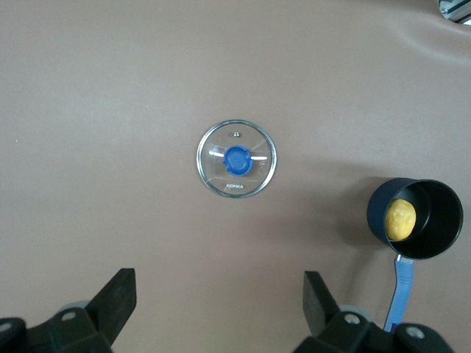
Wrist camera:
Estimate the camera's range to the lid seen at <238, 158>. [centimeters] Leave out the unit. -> 56.9
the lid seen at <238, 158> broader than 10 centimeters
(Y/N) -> Y
